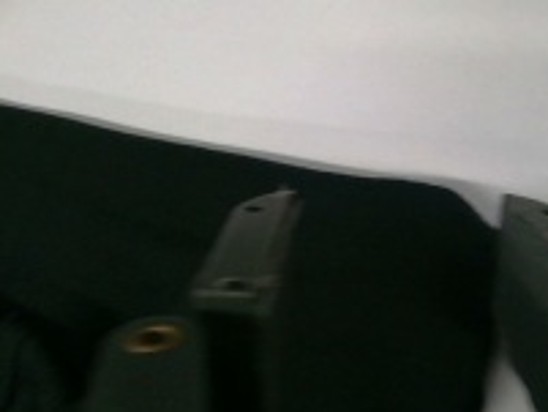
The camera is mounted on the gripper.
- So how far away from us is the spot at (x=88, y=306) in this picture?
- Looks like 19.5 cm.
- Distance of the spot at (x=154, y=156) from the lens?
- 19.8 cm or so.
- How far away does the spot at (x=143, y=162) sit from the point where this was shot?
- It's 20.0 cm away.
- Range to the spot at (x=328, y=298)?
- Roughly 13.1 cm.
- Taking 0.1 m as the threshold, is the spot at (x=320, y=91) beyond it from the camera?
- Yes
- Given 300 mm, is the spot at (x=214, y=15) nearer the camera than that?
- Yes
